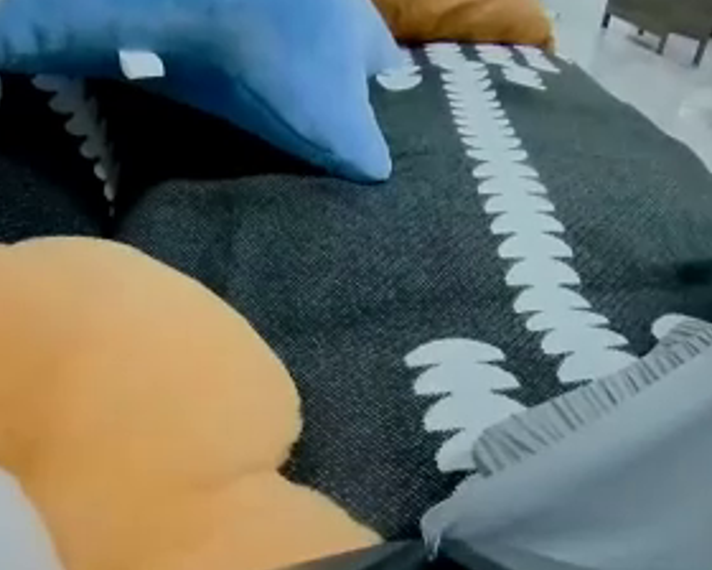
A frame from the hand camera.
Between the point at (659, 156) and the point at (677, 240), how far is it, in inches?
5.1

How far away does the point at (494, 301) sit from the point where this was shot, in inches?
7.7

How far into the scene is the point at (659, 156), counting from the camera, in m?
0.288

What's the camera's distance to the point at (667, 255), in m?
0.205

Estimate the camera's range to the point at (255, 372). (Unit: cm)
15.0

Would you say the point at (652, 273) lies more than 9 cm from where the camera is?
Yes.

